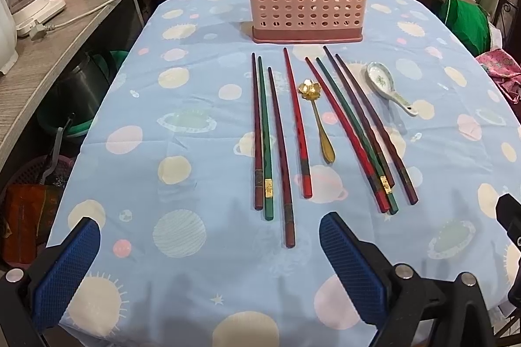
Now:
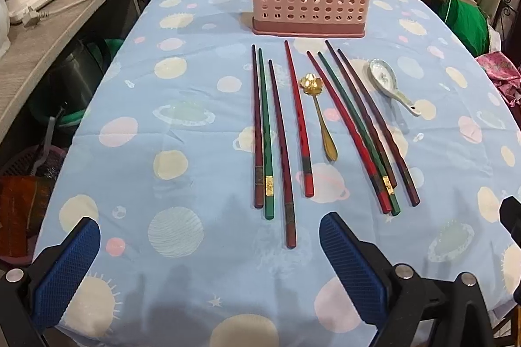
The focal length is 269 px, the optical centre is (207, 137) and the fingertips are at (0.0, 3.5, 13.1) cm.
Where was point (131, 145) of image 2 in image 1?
[137, 152]
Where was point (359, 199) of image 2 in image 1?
[358, 199]
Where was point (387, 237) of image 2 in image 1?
[386, 235]
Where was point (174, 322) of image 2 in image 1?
[178, 320]
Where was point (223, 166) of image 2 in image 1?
[224, 170]
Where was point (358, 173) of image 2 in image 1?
[356, 174]
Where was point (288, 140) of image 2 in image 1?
[287, 143]
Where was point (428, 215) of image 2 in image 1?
[426, 214]
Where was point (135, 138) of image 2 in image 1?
[140, 145]
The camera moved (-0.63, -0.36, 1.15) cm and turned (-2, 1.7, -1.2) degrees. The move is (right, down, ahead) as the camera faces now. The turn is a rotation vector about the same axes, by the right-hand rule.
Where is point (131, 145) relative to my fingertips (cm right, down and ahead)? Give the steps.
Match in image 1: (137, 152)
Lens distortion: small
Without the rotation = (137, 152) rotated by (2, -1.7, 1.2) degrees = (128, 141)
Disparity in y = 141 − 145 = -4 px, too small to triangulate
Depth ≈ 28.6 cm
Right of the camera ≈ -8.3 cm
Down from the camera ≈ 0.8 cm
From the fingertips = (right, down, depth) − fingertips = (-8.3, 0.8, 28.6) − (0.0, 3.5, 13.1) = (-8.3, -2.7, 15.5) cm
Is that point where the fingertips would close? no
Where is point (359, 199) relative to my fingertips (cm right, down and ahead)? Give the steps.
Match in image 1: (358, 199)
Lens distortion: too large to triangulate
Depth ≈ 21.2 cm
Right of the camera ≈ 13.8 cm
Down from the camera ≈ 5.6 cm
From the fingertips = (right, down, depth) − fingertips = (13.8, 5.6, 21.2) − (0.0, 3.5, 13.1) = (13.8, 2.1, 8.1) cm
Is that point where the fingertips would close? no
